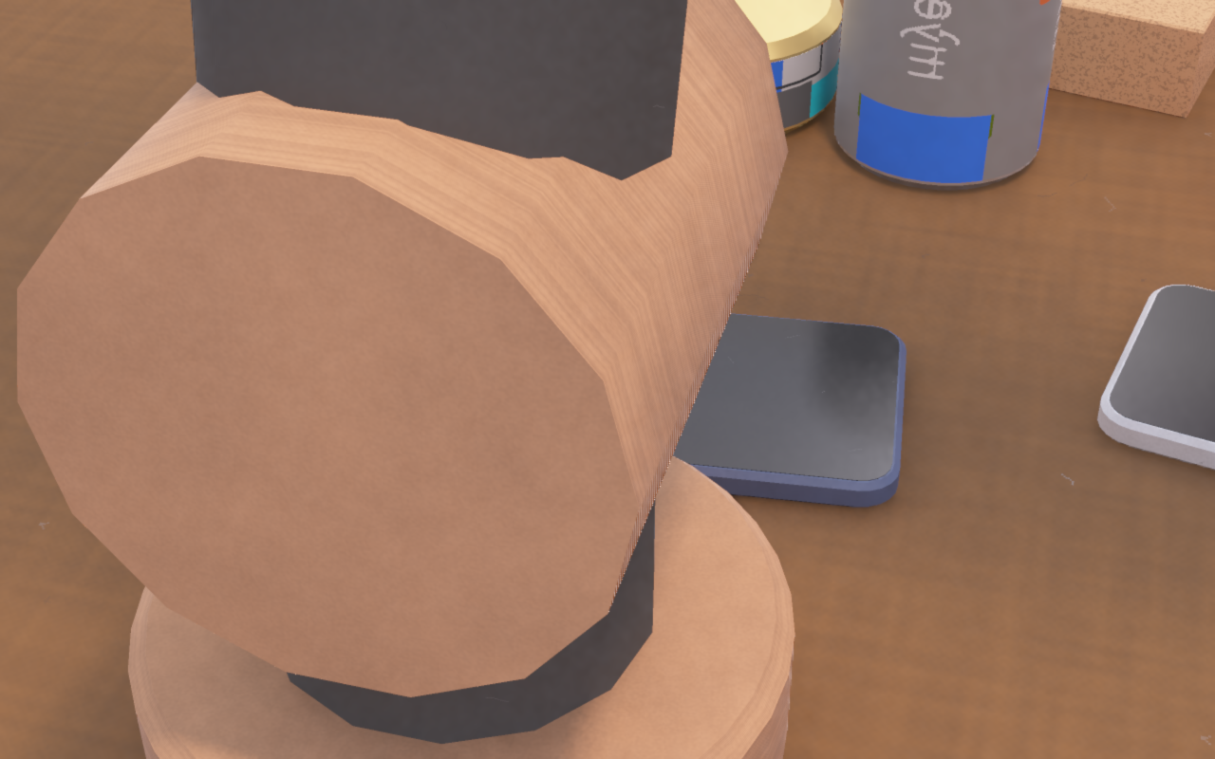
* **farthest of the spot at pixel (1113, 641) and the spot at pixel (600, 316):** spot at pixel (1113, 641)
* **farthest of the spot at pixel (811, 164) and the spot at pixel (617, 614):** spot at pixel (811, 164)
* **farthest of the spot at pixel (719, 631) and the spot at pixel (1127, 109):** spot at pixel (1127, 109)
